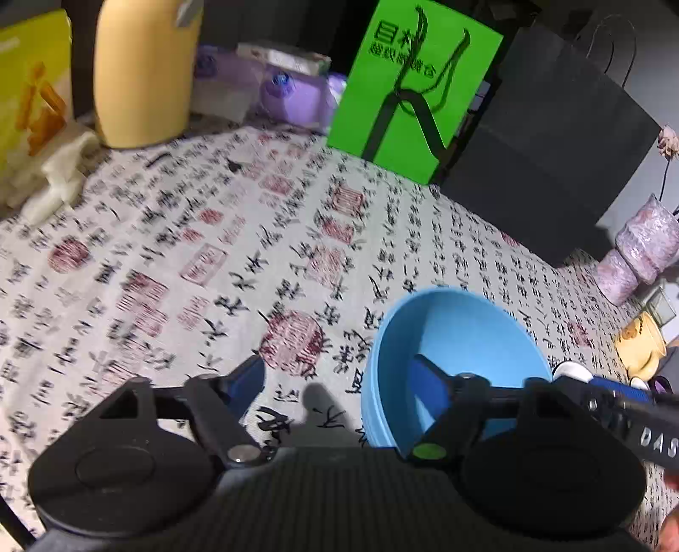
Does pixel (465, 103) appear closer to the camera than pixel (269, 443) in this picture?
no

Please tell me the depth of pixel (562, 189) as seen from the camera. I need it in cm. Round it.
39 cm

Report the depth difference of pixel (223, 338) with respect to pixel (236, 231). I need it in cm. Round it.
-7 cm

